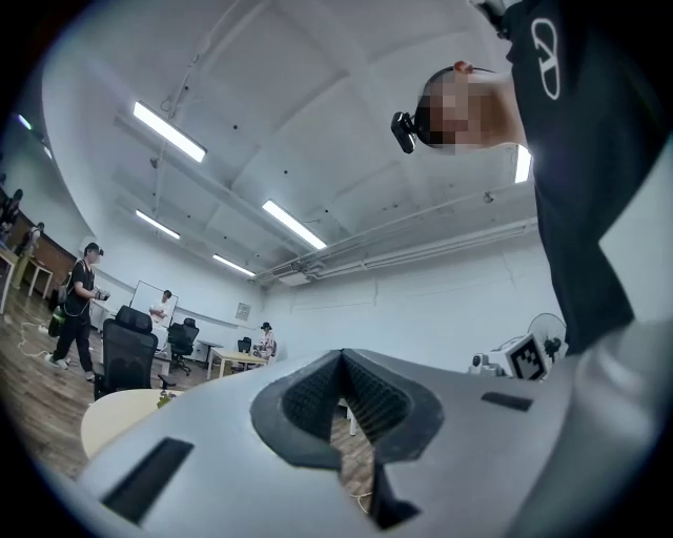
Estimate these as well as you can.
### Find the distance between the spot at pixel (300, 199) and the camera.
Roughly 295 centimeters.

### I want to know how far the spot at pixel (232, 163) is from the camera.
Roughly 219 centimeters.

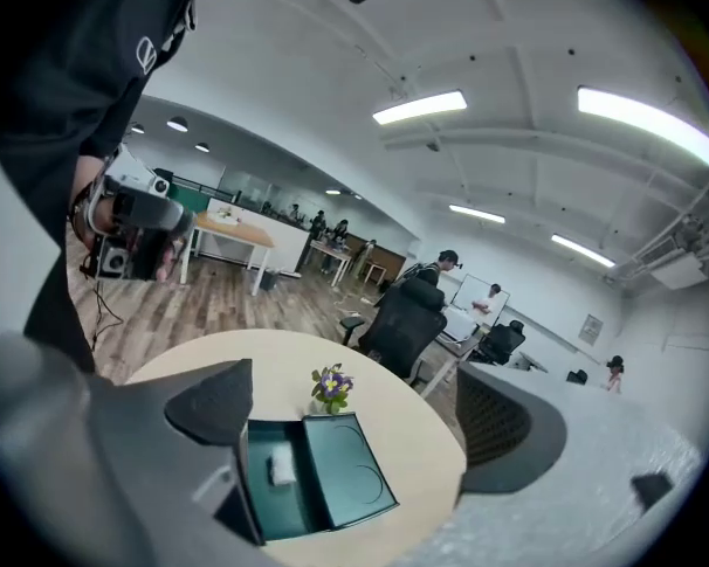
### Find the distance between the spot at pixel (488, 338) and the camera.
Roughly 321 centimeters.

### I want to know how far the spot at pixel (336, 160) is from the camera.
Roughly 297 centimeters.

